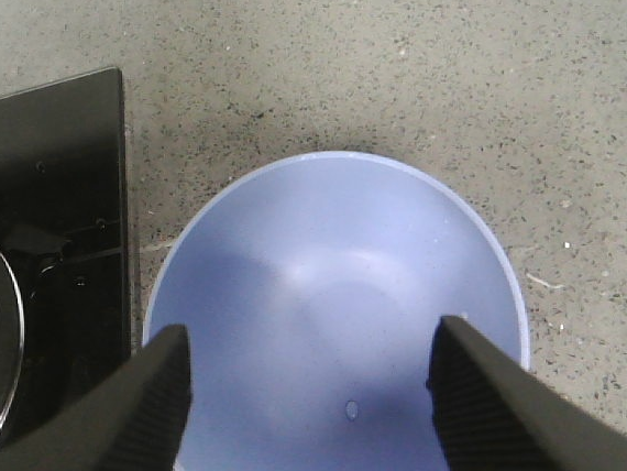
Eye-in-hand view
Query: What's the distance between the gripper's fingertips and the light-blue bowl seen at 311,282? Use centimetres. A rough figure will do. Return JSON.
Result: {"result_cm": 17}
